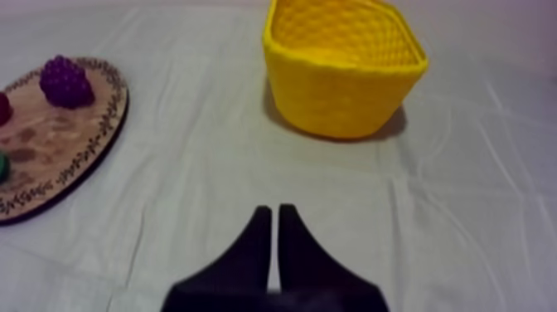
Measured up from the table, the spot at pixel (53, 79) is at 40 mm.
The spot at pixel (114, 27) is 0 mm above the table.
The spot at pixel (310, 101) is 54 mm above the table.
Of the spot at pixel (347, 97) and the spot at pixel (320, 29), the spot at pixel (347, 97) is higher.
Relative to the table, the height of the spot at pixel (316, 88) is 75 mm.
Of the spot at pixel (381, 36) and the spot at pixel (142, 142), the spot at pixel (381, 36) is higher.
